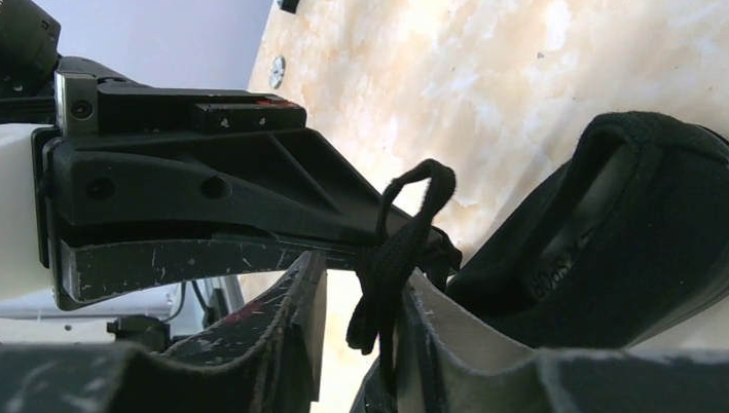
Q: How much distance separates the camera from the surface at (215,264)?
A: Roughly 15.8 cm
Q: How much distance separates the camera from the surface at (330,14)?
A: Roughly 43.4 cm
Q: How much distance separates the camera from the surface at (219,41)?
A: Roughly 64.5 cm
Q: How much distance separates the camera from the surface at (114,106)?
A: Roughly 14.5 cm
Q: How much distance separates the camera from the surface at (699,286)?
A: Roughly 13.1 cm
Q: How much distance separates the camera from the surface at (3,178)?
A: Roughly 13.1 cm
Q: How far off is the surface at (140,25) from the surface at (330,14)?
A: Roughly 31.9 cm
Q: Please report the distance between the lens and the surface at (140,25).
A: Roughly 59.4 cm
